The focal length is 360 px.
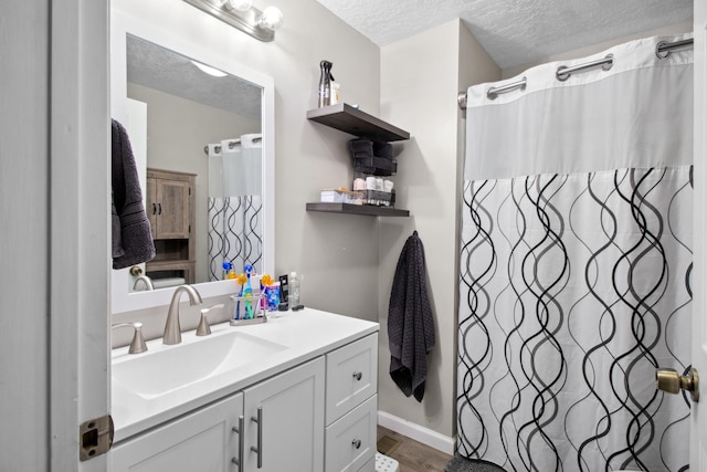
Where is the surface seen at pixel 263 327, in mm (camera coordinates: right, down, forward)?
(-340, 346, 1345)

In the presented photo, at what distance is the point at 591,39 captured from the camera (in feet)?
6.83

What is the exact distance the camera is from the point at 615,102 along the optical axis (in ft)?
5.08

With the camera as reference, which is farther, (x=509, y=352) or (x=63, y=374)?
(x=509, y=352)

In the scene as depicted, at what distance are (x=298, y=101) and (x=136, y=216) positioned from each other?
1.02 metres

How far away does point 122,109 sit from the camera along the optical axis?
111 centimetres

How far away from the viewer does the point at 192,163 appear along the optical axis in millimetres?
1324

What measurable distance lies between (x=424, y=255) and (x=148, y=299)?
141 cm

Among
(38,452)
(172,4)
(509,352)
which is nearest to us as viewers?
(38,452)

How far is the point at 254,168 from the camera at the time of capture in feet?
4.96

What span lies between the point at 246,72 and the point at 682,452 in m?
2.31

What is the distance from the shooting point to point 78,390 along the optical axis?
43 centimetres

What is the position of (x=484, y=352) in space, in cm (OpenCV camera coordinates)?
(69, 61, 186)

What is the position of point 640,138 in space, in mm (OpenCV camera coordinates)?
(1204, -408, 1495)

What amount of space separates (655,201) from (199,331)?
185 centimetres

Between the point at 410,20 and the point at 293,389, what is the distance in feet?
6.28

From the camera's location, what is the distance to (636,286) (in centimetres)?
149

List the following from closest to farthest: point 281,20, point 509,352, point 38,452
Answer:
1. point 38,452
2. point 281,20
3. point 509,352

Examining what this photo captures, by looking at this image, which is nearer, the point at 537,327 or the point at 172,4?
the point at 172,4

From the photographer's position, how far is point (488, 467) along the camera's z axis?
72.5 inches

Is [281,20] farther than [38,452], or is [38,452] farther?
[281,20]

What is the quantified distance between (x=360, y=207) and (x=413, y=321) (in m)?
0.72

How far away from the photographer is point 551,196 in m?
1.69
